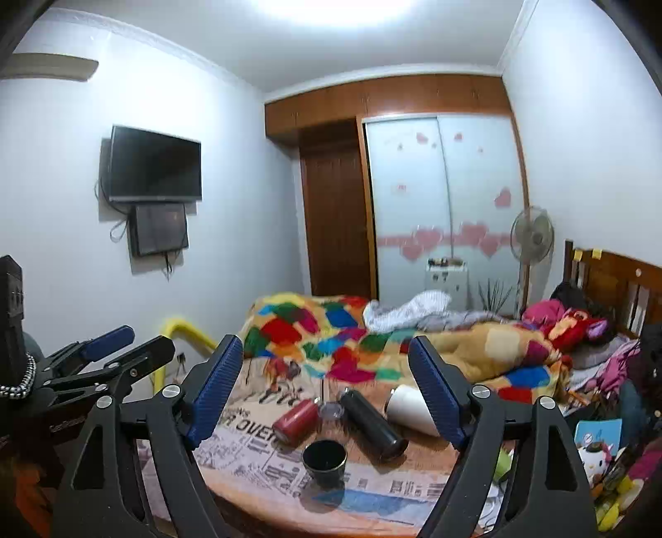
1. Answer this for the image: pixel (365, 190) closer to the camera than pixel (352, 436)? Return a boolean.
False
2. Estimate the real-world distance between pixel (365, 190) and pixel (454, 229). I need it in m. Roughly is fine.
0.9
3. What's the z-distance of pixel (382, 175) from the camera? I need it in m. Roughly is fine.
2.2
